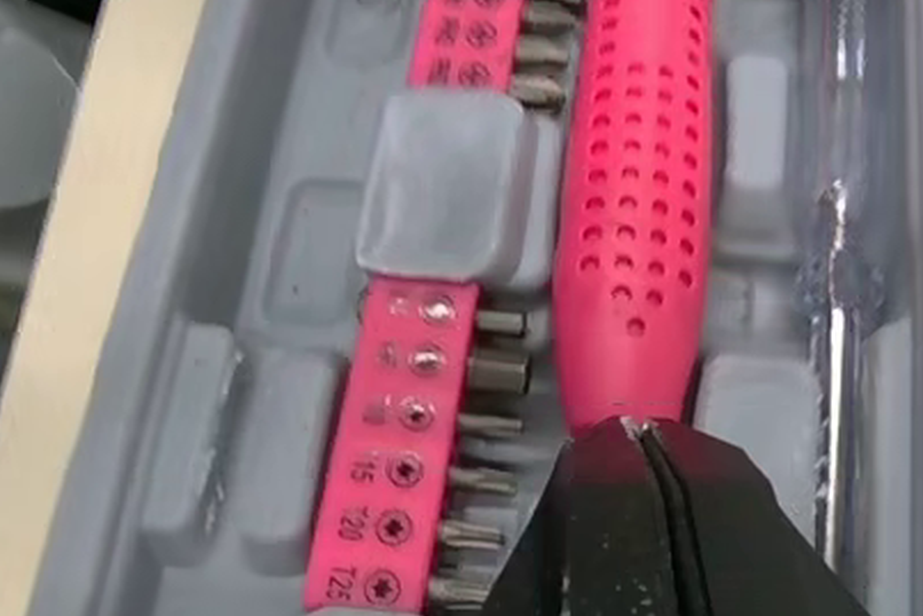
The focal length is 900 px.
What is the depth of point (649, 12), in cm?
13.9
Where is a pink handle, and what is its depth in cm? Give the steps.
Position in the image: (640, 161)
Opposite edges: (570, 131), (711, 144)
Span in pixels = sqrt((711 - 570)^2 + (144 - 131)^2) = 142 px
Actual span: about 2.2 cm
Depth = focal length * actual span / span in pixels = 900 * 2.2 / 142 = 13.9 cm
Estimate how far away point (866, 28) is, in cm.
14.2
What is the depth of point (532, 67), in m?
0.147
